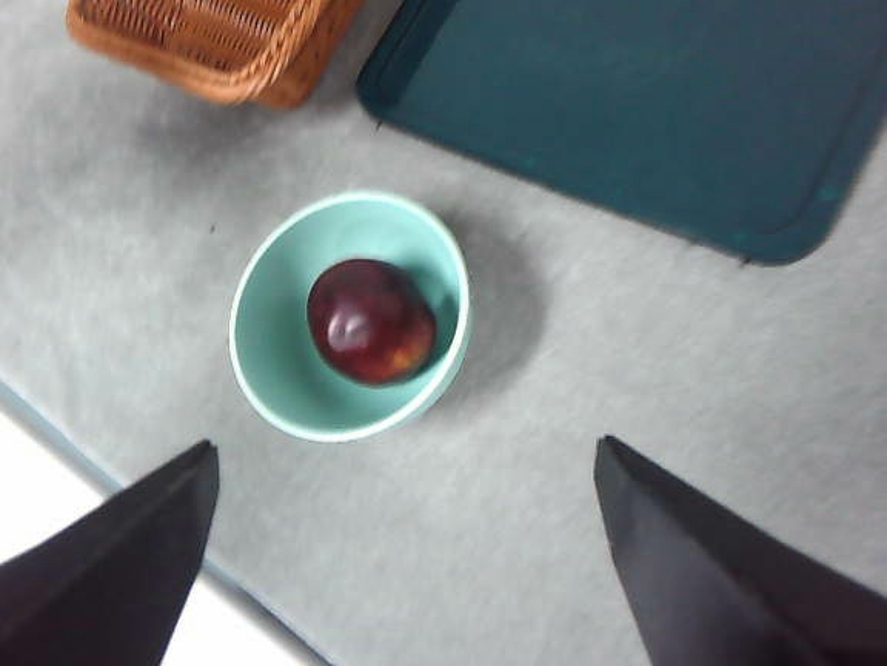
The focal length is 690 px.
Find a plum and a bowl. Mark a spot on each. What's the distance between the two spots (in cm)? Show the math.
Plum: pixel (371, 321), depth ≈ 31.3 cm
Bowl: pixel (267, 330), depth ≈ 35.6 cm
Difference in the image plane ≈ 5.6 cm
Depth difference = 35.6 - 31.3 = 4.3 cm
Total distance = √(difference in the image plane² + depth difference²) = √(5.6² + 4.3²) = 7.1 cm
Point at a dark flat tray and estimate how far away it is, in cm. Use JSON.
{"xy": [641, 80], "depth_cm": 36.1}
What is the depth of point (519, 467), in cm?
32.3
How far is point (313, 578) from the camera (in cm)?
33.9
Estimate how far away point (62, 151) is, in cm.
50.7
